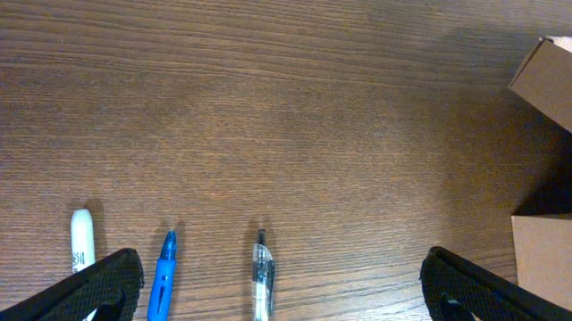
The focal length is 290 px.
To be in line with the blue pen, the fingertips should slide 75mm left.
In the end effector frame, the vertical misalignment between the approach axis and the box @ (541, 83) is 32mm up.
In the gripper's camera frame, the direction toward the blue pen is down.
The approach-axis offset between the TCP and the blue pen is 46mm.
Compared with the jaws, the box @ (541, 83) is off to the right.
